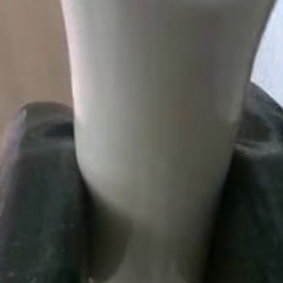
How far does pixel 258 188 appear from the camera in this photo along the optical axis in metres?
0.065

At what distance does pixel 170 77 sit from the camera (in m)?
0.061

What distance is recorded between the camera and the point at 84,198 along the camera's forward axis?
7.4 cm

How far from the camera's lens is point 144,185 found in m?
0.072

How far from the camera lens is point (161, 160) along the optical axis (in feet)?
0.229

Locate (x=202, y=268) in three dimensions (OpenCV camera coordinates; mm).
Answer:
(8, 17, 77)

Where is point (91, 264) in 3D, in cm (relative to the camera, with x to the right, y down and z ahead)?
(-0.7, 1.8, 8.4)

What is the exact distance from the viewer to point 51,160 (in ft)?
0.237

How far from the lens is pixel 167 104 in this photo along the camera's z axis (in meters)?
0.063

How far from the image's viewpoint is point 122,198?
0.244ft

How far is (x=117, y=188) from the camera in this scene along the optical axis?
73mm

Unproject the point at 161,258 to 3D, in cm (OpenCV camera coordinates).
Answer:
(0.3, 1.6, 8.0)
